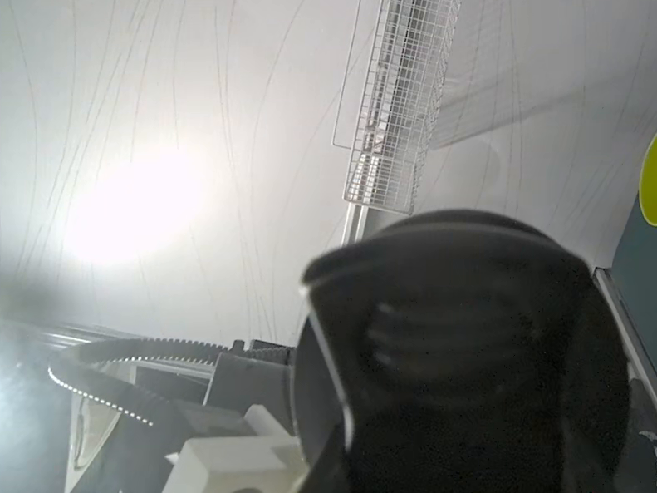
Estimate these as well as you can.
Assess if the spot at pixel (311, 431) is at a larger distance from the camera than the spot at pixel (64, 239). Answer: no
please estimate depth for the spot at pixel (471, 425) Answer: 8.0cm
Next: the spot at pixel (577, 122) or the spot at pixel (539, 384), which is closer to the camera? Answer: the spot at pixel (539, 384)
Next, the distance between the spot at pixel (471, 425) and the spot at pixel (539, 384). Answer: 1.1cm
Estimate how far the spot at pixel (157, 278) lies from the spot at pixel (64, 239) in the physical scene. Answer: 14.6cm
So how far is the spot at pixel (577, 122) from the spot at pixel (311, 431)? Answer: 74.7cm
